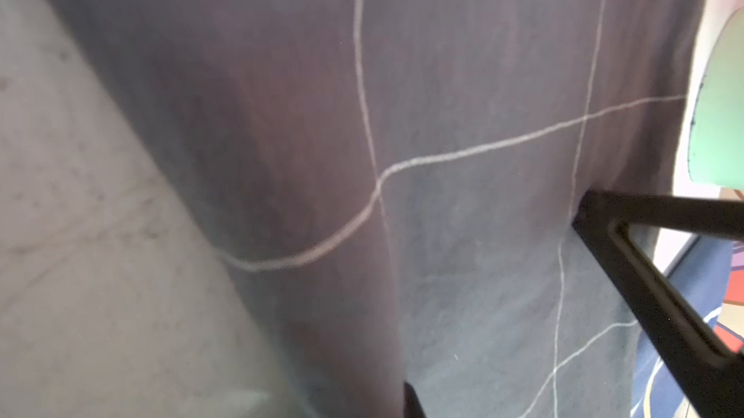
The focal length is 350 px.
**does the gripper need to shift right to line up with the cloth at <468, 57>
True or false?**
true

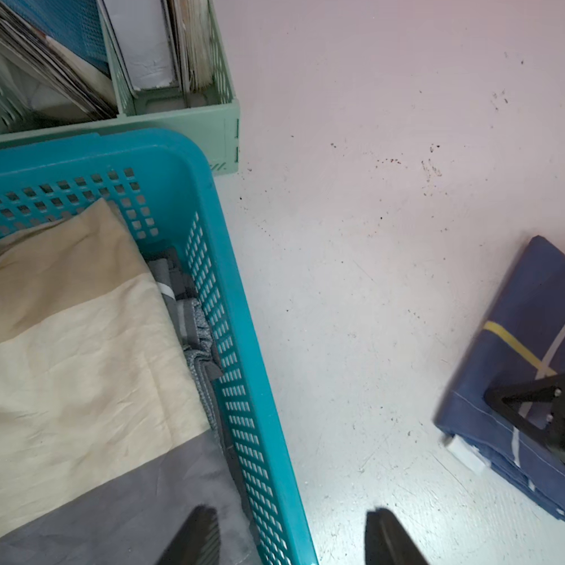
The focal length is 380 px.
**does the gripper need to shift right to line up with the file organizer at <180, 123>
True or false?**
false

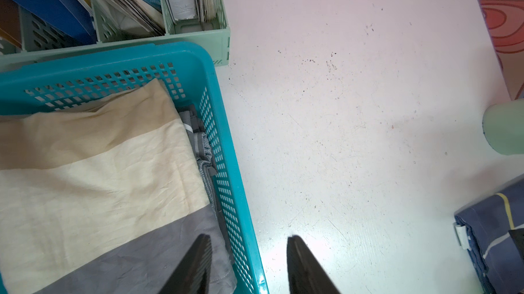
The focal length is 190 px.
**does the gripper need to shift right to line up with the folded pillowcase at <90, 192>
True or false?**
false

